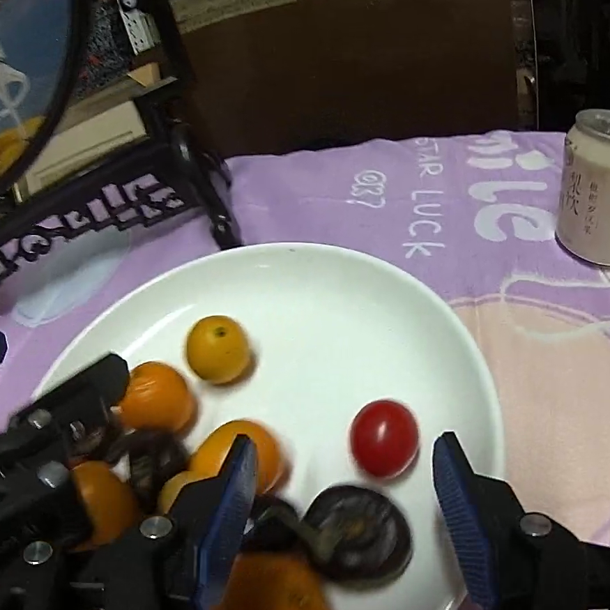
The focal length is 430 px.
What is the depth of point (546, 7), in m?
0.56
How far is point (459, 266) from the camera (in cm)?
26.5
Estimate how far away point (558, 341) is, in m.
0.21
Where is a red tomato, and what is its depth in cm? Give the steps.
Location: (383, 432)
Edges: (384, 399), (384, 477)
Apparent span = 477 - 399 = 78 px
Actual span: about 3.1 cm
Depth = focal length * actual span / apparent span = 430 * 3.1 / 78 = 17.1 cm
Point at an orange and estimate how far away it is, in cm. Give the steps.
Location: (216, 350)
Edges: (207, 316), (227, 383)
Apparent span = sqrt((227 - 207)^2 + (383 - 316)^2) = 70 px
Actual span: about 3.6 cm
Depth = focal length * actual span / apparent span = 430 * 3.6 / 70 = 22.1 cm
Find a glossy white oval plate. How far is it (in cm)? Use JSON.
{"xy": [344, 331], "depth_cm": 23.0}
